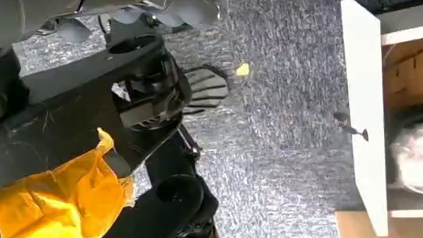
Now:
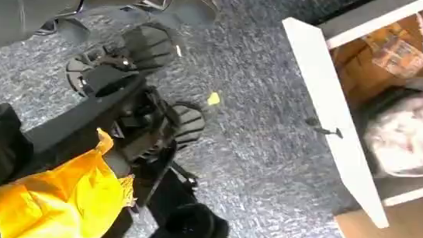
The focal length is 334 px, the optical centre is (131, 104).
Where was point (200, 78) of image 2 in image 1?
[234, 45]
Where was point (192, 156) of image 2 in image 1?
[207, 122]
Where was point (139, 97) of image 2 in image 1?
[151, 63]
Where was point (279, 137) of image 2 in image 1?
[302, 123]
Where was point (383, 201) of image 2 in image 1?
[390, 212]
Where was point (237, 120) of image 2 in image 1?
[262, 97]
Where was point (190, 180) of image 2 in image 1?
[194, 149]
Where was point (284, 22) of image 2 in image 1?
[342, 2]
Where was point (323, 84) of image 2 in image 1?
[364, 80]
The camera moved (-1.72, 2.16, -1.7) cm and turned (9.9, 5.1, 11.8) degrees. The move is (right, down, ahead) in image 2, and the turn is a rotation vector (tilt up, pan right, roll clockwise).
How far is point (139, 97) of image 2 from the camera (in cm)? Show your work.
Match in image 1: (151, 63)
Lens distortion: small
Corrected for the turn = (151, 63) rotated by (-9.9, -5.1, -11.8) degrees = (119, 120)
Shift in y = 120 − 97 = 23 px
Pixels from centre = 120 − 104 = 16 px
Depth = (focal length × move down − pixels from centre × move ahead) / shift = (334 × 2.16 − 16 × (-1.7)) / 23 = (721.44 − (-27.2)) / 23 = 748.64 / 23 = 32.5 cm
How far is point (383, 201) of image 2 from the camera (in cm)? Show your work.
Match in image 1: (390, 212)
Lens distortion: too large to triangulate
Depth by eye ≈ 64.9 cm
